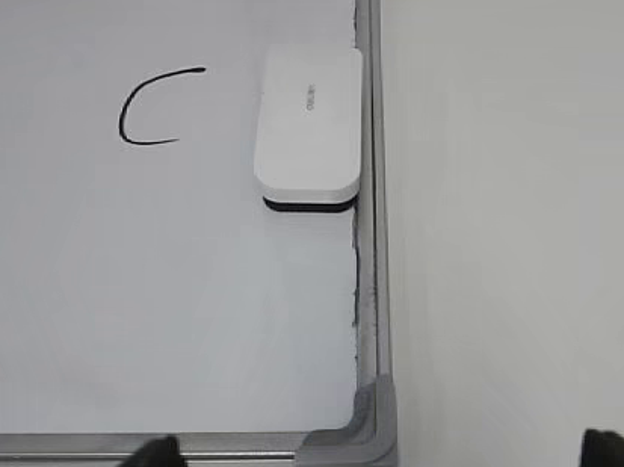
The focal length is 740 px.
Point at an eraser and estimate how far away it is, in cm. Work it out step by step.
Pixel: (308, 123)
Edges: (258, 126), (362, 129)
Size in pixels = sqrt((362 - 258)^2 + (129 - 126)^2) = 104 px
Real size ≈ 6.1 cm
Distance = focal length * real size / size in pixels = 740 * 6.1 / 104 = 43.4 cm
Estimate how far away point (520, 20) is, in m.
0.562
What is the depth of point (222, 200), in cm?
43.5
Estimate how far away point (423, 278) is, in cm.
41.4
